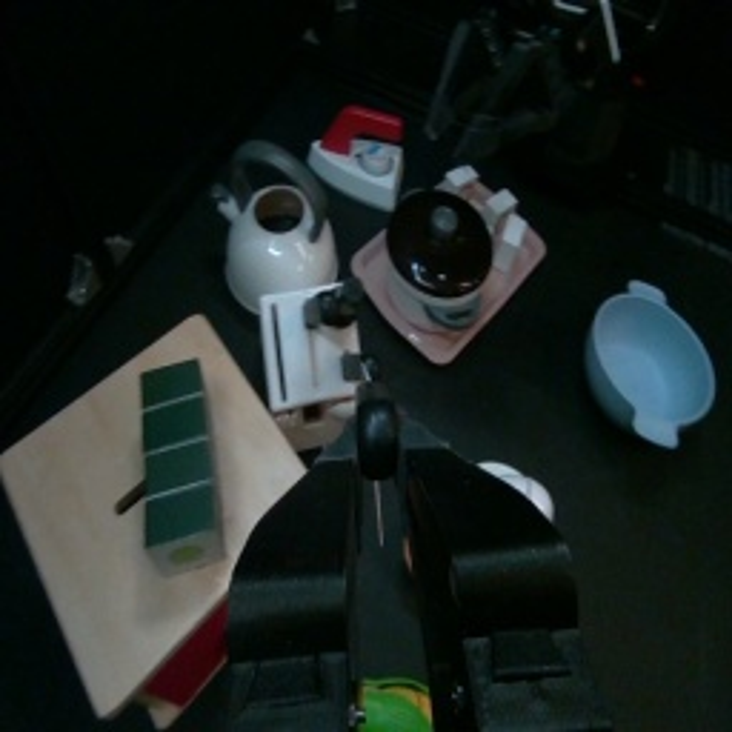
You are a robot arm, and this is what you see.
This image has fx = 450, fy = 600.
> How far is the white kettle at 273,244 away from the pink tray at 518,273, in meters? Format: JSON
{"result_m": 0.299}
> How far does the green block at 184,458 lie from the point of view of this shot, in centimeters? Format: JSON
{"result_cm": 25.9}
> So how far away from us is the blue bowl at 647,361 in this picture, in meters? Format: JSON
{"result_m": 0.497}
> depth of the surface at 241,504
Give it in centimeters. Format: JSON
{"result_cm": 28.8}
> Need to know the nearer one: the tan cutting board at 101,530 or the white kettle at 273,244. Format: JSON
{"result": "tan cutting board"}
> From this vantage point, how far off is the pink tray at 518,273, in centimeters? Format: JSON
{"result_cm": 54.6}
